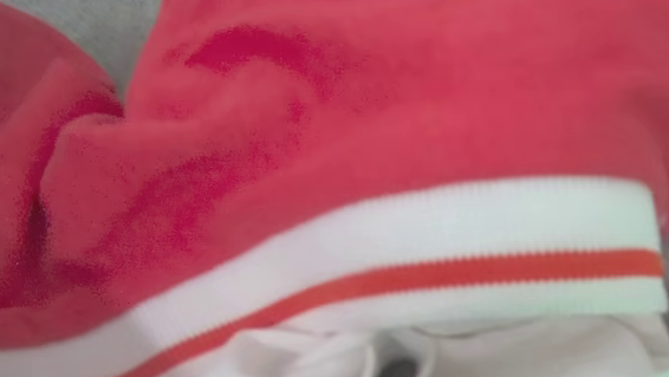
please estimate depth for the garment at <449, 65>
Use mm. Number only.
90
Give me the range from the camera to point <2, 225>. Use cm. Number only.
12.5
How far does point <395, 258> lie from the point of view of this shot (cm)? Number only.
9.1
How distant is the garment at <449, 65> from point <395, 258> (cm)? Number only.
3.0
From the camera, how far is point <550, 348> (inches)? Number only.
3.3
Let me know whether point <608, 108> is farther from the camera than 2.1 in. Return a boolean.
True
